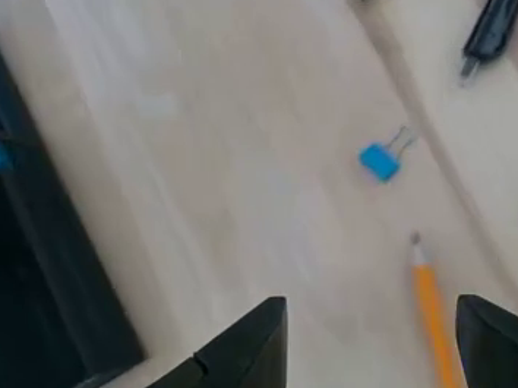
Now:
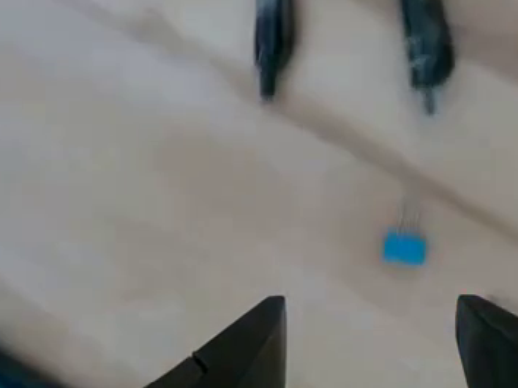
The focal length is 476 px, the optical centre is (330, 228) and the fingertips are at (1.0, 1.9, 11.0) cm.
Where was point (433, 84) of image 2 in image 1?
[480, 59]
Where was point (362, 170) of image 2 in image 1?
[387, 89]
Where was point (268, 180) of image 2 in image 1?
[314, 55]
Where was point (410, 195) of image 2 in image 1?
[409, 127]
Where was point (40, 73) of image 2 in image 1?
out of view
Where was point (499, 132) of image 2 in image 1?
[500, 120]
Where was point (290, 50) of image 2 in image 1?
out of view
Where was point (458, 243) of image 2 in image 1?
[420, 180]
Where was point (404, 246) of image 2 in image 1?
[380, 163]
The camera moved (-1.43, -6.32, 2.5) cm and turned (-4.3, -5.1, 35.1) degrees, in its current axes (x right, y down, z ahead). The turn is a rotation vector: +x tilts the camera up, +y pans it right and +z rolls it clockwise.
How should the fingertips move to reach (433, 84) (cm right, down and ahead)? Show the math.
Match in image 1: (480, 59)
Lens distortion: small
With the camera's turn undone = (480, 59) rotated by (4.3, 5.1, -35.1) degrees = (387, -57)
Disparity in y = -57 - 84 = -141 px
Pixels from centre = -57 - 228 = -285 px
Depth = (focal length * move down - pixels from centre * move ahead) / disparity = (476 * (-6.32) - (-285) * 2.5) / (-141) = (-3008.32 - (-712.5)) / (-141) = -2295.82 / (-141) = 16.3 cm
Right of the camera = (x - centre x) * depth / focal length = (433 - 330) * 16.3 / 476 = 3.5 cm
Down from the camera = (y - centre y) * depth / focal length = (84 - 228) * 16.3 / 476 = -4.9 cm
Offset = (right, down, depth) - fingertips = (3.5, -4.9, 16.3) - (1.0, 1.9, 11.0) = (2.5, -6.8, 5.3) cm
Between the fingers? no
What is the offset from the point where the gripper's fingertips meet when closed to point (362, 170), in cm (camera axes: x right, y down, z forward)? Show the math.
Match in image 1: (387, 89)
Lens distortion: small
With the camera's turn undone = (387, 89) rotated by (4.3, 5.1, -35.1) degrees = (325, 30)
Disparity in y = 30 - 170 = -140 px
Pixels from centre = 30 - 228 = -198 px
Depth = (focal length * move down - pixels from centre * move ahead) / disparity = (476 * (-6.32) - (-198) * 2.5) / (-140) = (-3008.32 - (-495)) / (-140) = -2513.32 / (-140) = 18.0 cm
Right of the camera = (x - centre x) * depth / focal length = (362 - 330) * 18.0 / 476 = 1.2 cm
Down from the camera = (y - centre y) * depth / focal length = (170 - 228) * 18.0 / 476 = -2.2 cm
Offset = (right, down, depth) - fingertips = (1.2, -2.2, 18.0) - (1.0, 1.9, 11.0) = (0.2, -4.1, 7.0) cm
Between the fingers? no
